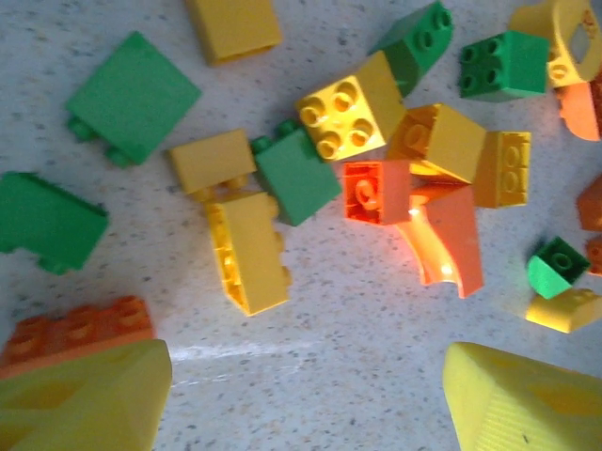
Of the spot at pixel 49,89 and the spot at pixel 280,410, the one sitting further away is the spot at pixel 280,410.
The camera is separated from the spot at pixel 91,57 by 14 cm.
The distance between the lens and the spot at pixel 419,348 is 24 cm.
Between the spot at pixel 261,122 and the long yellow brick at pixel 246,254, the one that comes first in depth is the long yellow brick at pixel 246,254.
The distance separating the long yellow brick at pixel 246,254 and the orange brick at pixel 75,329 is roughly 6 cm.
